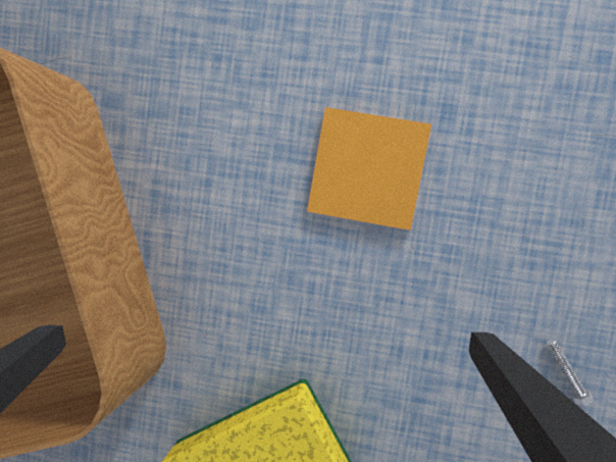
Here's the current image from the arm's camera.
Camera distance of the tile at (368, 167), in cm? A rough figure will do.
25 centimetres
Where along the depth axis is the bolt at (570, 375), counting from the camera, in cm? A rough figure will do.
25 centimetres
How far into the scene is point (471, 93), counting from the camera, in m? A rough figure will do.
0.25 metres
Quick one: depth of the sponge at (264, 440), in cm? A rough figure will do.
25 centimetres
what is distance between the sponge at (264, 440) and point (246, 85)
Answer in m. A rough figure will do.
0.22 metres
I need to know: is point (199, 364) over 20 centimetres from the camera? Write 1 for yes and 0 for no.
1
